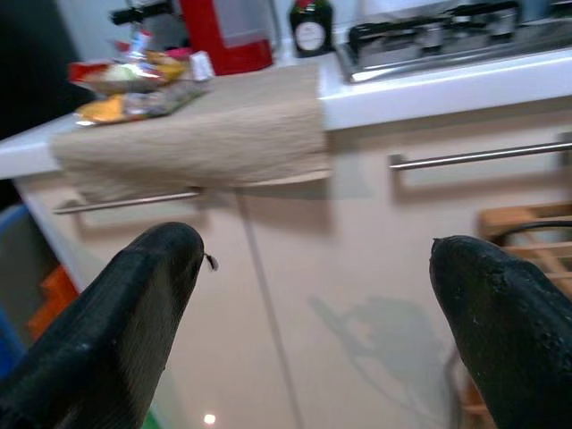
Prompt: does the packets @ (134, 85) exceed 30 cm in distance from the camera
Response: Yes.

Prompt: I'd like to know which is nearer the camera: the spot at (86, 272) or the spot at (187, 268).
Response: spot at (187, 268)

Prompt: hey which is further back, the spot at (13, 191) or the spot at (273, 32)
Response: spot at (273, 32)

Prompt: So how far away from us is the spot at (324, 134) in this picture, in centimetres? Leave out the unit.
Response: 43.1

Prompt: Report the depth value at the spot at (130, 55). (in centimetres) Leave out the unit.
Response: 49.4

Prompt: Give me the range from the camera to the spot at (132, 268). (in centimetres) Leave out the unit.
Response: 7.0

